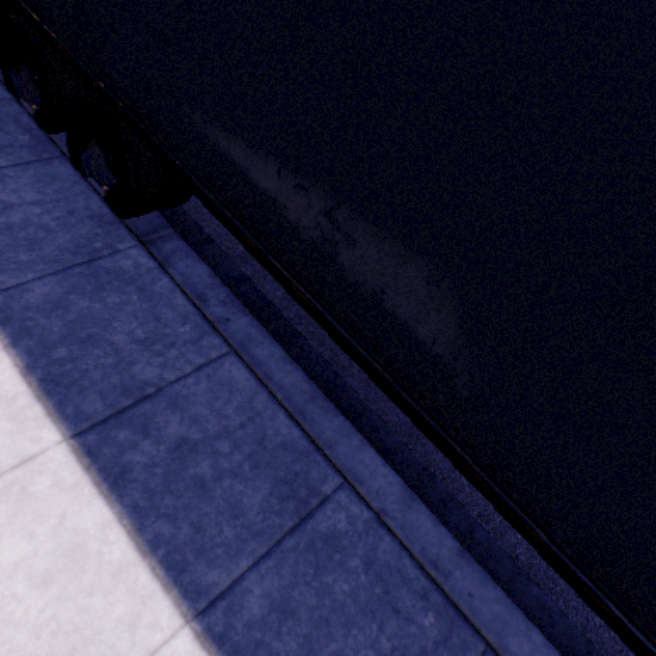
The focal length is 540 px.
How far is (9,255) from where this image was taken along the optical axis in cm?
403

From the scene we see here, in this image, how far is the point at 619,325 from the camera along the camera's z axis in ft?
6.74

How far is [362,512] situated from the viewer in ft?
12.2

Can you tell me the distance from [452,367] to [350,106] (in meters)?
1.37

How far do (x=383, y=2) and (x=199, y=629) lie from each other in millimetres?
3175

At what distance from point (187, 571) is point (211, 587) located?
6.1 inches

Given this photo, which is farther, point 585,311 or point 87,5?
point 87,5

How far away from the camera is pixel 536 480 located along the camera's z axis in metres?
2.67

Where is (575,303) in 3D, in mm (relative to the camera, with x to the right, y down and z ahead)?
(986, -108, 2136)

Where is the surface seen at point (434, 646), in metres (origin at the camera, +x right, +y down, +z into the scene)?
(0.62, 1.81, 3.36)

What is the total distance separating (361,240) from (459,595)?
233 centimetres

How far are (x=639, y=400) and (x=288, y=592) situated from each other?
220 centimetres

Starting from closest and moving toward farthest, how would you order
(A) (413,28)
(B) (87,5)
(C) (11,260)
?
(A) (413,28) → (B) (87,5) → (C) (11,260)

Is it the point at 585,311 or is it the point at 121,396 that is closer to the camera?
the point at 585,311

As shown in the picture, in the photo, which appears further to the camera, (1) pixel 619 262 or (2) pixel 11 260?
(2) pixel 11 260

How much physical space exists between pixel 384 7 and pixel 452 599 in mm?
3345

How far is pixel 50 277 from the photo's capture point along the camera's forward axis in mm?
4029

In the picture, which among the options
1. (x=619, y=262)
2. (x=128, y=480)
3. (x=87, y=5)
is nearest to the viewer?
(x=619, y=262)

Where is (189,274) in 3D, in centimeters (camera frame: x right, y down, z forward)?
(-112, -46, 443)

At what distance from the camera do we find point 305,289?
3.26 m

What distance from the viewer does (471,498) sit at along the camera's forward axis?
4.34 metres

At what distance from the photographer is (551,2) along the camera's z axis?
5.63 ft

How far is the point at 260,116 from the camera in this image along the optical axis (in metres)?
2.91
